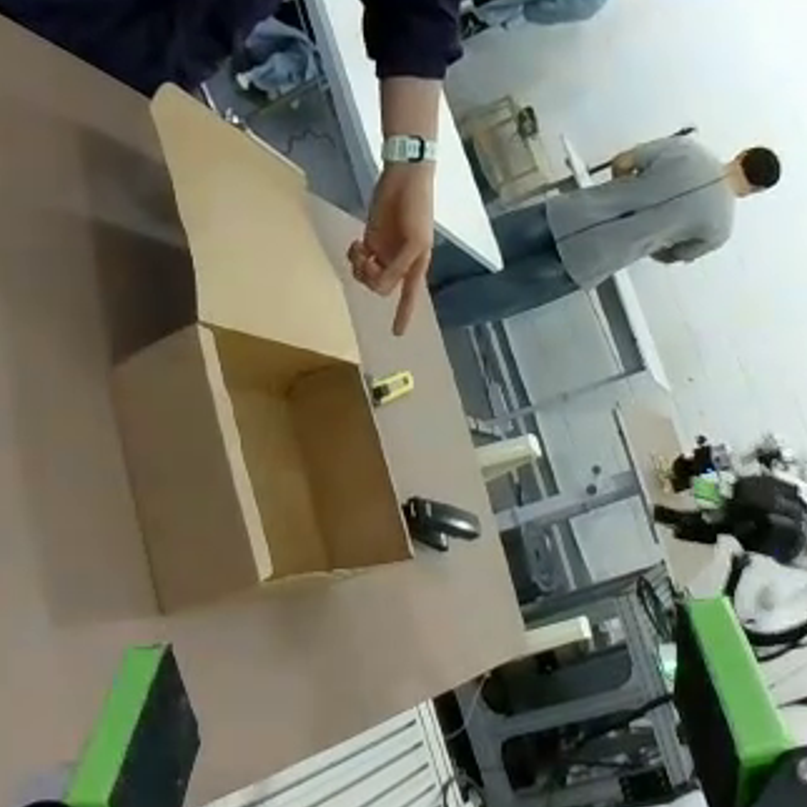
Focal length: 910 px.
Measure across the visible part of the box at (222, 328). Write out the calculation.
Physical size ~ 41.0 cm
Endpoints: (163, 90), (286, 582)
Size in the image = sqrt((286 - 163)**2 + (582 - 90)**2) = 507 px
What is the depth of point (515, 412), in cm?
406.1
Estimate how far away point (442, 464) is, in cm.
114.4
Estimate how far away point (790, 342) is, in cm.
380.5
